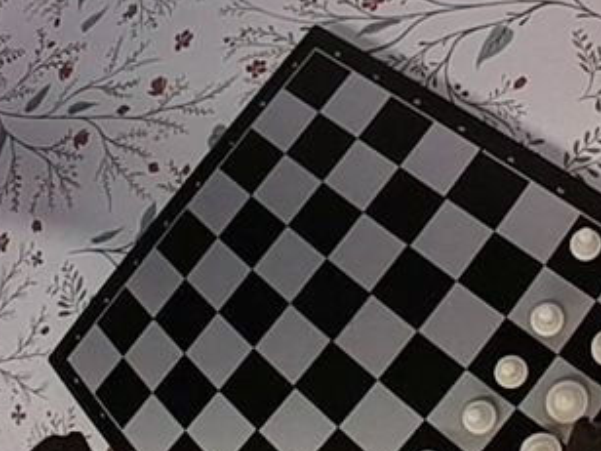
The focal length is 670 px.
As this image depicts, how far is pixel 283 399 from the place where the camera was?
0.344m

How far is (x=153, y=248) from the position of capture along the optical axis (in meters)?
0.406

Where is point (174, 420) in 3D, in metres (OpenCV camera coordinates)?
(-0.071, 0.112, 0.365)

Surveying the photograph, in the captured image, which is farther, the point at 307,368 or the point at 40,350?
the point at 40,350

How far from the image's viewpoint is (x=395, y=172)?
35.7 centimetres

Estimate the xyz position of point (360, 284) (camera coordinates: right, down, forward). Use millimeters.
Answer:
(31, 31, 347)

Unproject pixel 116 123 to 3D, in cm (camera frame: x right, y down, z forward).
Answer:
(-13.6, -7.3, 47.4)

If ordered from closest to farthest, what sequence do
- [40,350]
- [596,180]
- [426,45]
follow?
1. [596,180]
2. [426,45]
3. [40,350]

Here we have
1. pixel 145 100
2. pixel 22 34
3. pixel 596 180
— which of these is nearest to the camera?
pixel 596 180

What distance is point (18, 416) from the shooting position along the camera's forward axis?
0.431 m

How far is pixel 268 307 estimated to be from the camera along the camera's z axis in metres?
0.363

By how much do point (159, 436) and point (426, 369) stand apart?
0.157 meters

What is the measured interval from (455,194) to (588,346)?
0.104 metres

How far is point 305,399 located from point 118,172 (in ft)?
0.712

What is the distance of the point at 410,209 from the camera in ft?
1.137

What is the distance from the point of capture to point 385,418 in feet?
1.051

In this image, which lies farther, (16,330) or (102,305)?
(16,330)

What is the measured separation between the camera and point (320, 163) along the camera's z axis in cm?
37.6

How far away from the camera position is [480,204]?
1.090 ft

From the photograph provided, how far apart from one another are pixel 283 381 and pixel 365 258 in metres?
0.078

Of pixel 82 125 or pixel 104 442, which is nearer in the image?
pixel 104 442

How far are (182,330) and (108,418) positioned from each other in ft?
0.243

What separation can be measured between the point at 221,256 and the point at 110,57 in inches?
8.45
